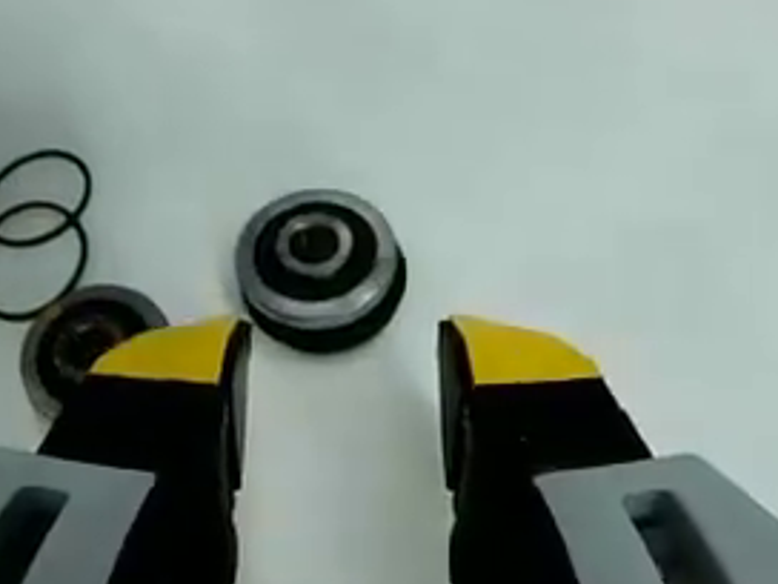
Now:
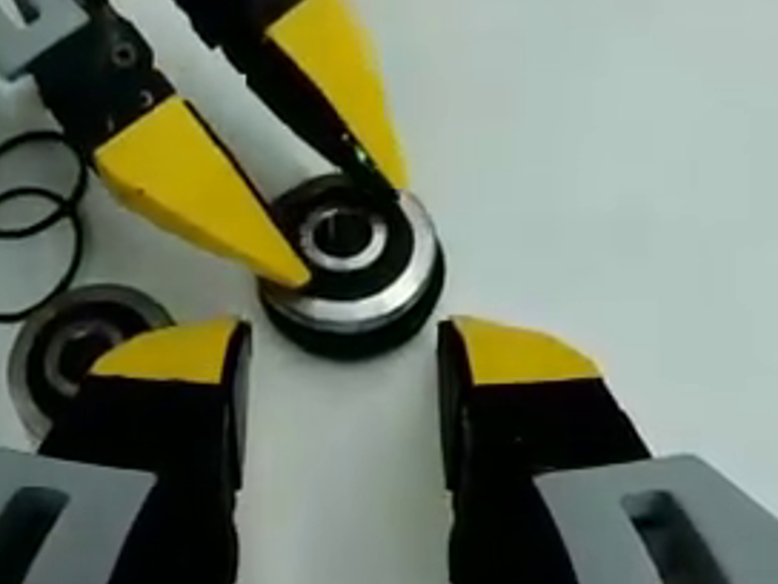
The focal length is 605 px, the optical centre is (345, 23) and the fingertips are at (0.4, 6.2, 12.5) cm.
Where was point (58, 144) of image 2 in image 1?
[64, 161]
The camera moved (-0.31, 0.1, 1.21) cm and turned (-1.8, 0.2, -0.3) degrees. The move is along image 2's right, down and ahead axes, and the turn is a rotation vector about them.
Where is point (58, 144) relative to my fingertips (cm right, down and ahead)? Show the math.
Match in image 1: (64, 161)
Lens distortion: too large to triangulate
Depth ≈ 18.1 cm
Right of the camera ≈ -9.4 cm
Down from the camera ≈ 4.0 cm
Offset = (right, down, depth) − fingertips = (-9.4, 4.0, 18.1) − (0.4, 6.2, 12.5) = (-9.8, -2.2, 5.6) cm
Between the fingers? no
